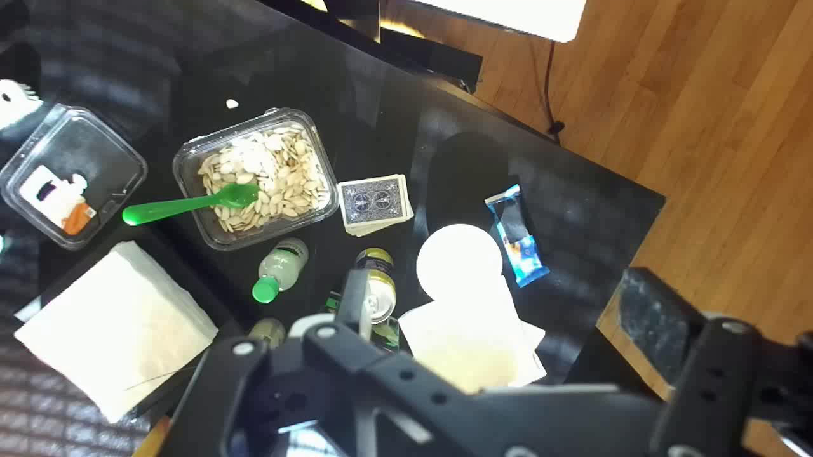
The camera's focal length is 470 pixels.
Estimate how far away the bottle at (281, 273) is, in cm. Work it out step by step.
True span ≈ 4.7 cm
Endpoints: (265, 257), (293, 284)
Span in the image = √((293 − 265)² + (284 − 257)²) = 39 px
Depth = focal length × true span ÷ span in the image = 470 × 4.7 ÷ 39 = 56.6 cm
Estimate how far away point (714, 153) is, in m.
1.493
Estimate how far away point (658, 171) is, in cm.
150.2
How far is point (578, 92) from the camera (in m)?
1.422
